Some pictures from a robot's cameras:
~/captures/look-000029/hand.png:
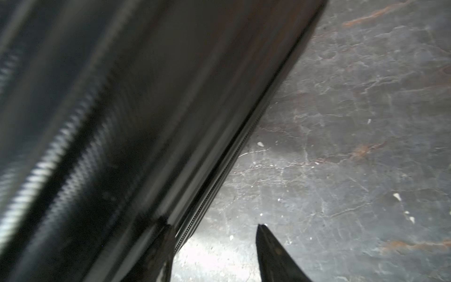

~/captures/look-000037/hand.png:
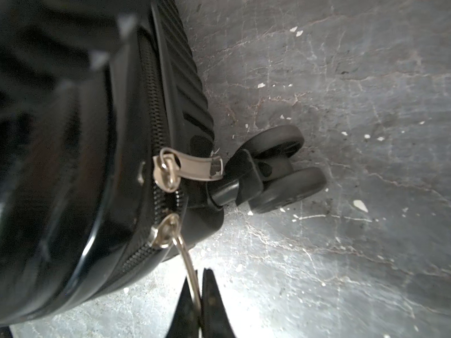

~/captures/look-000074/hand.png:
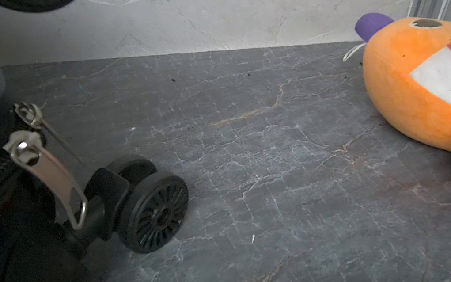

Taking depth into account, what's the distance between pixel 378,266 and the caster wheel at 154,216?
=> around 15.0 cm
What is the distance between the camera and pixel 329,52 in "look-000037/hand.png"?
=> around 16.9 cm
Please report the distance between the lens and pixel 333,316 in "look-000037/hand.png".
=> around 13.9 cm
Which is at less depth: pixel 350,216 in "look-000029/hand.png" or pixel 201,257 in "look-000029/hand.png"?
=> pixel 350,216 in "look-000029/hand.png"
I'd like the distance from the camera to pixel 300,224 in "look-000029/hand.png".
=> around 20.4 cm
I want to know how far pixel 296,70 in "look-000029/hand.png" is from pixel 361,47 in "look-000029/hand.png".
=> around 8.5 cm
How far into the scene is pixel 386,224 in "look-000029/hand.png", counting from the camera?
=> around 18.1 cm
